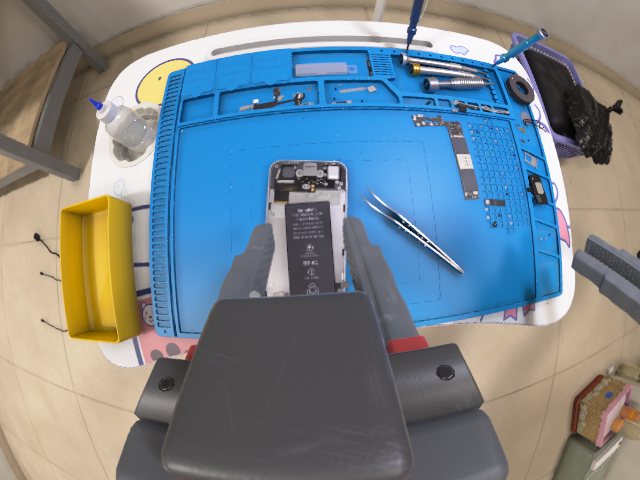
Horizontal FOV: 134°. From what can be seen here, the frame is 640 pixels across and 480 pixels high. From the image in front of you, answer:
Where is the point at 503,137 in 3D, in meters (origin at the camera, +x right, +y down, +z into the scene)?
(0.208, -0.116, 0.246)

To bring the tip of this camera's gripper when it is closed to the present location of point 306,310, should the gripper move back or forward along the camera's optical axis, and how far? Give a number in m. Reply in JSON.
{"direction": "back", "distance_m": 0.122}

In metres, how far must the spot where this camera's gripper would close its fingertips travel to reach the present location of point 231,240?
0.097

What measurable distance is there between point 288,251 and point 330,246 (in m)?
0.035

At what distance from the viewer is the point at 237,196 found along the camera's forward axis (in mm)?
237

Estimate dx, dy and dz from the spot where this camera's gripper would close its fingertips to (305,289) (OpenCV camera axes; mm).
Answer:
(-5, 46, 56)

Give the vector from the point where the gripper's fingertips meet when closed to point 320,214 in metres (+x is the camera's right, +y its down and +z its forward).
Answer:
(0.008, -0.017, 0.062)

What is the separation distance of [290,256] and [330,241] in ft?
0.117

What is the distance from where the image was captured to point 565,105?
0.540 m

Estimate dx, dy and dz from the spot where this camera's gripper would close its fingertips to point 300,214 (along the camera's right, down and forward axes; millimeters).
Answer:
(-9, -17, 62)

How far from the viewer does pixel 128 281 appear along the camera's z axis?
22.0 centimetres

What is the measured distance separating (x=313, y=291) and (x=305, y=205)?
73 mm

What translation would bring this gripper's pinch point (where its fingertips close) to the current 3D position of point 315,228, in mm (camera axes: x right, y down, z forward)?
(3, -5, 61)

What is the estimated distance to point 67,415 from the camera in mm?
617

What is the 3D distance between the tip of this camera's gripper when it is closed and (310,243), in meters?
0.060

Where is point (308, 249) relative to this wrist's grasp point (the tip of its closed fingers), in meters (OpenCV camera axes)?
(-0.002, 0.012, 0.059)

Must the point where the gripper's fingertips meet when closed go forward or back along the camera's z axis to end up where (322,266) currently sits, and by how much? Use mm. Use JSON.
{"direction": "forward", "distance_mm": 58}

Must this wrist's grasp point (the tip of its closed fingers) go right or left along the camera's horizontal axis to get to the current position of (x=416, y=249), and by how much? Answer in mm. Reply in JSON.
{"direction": "right", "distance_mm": 94}

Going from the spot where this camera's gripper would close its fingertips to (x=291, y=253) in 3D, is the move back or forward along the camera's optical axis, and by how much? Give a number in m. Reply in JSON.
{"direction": "forward", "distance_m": 0.059}

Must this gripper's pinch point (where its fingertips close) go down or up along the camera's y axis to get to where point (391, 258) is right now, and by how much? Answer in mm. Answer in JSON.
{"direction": "down", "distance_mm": 21}
